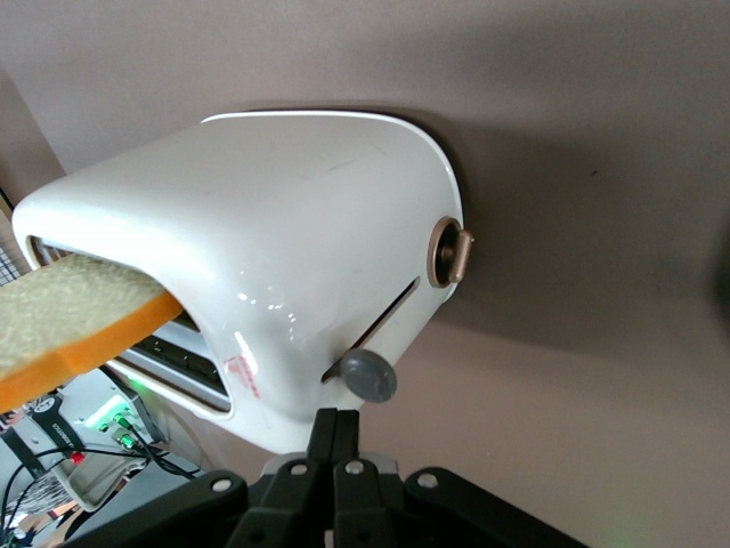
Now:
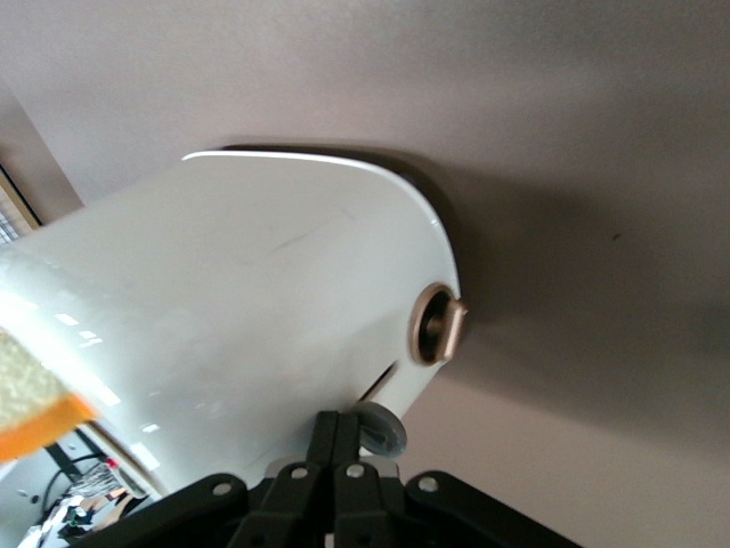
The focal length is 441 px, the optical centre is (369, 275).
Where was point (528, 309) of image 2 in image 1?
[520, 246]
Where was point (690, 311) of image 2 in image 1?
[652, 233]
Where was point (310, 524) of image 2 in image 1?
on the gripper
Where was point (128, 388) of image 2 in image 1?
[222, 261]
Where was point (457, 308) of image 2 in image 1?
[467, 236]
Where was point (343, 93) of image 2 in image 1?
[366, 57]
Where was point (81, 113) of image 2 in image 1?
[84, 84]
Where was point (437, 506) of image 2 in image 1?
on the gripper
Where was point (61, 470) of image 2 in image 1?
[22, 465]
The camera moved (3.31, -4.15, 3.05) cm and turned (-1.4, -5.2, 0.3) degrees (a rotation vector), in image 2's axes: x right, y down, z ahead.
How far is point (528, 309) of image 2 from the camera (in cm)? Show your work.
Match in image 1: (520, 246)
Lens distortion: small
With the camera's turn undone = (520, 246) rotated by (1.4, 5.2, -0.3) degrees = (566, 233)
Shift in y = 233 - 309 = -76 px
Pixels from centre = 233 - 275 = -42 px
Depth = (focal length * move down - pixels from centre * move ahead) / shift = (441 * (-4.15) - (-42) * 3.05) / (-76) = (-1830.15 - (-128.1)) / (-76) = -1702.05 / (-76) = 22.4 cm
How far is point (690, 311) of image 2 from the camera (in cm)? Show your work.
Match in image 1: (652, 233)
Lens distortion: small
With the camera's turn undone = (652, 233) rotated by (1.4, 5.2, -0.3) degrees = (713, 217)
Shift in y = 217 - 311 = -94 px
Pixels from centre = 217 - 275 = -58 px
Depth = (focal length * move down - pixels from centre * move ahead) / shift = (441 * (-4.15) - (-58) * 3.05) / (-94) = (-1830.15 - (-176.9)) / (-94) = -1653.25 / (-94) = 17.6 cm
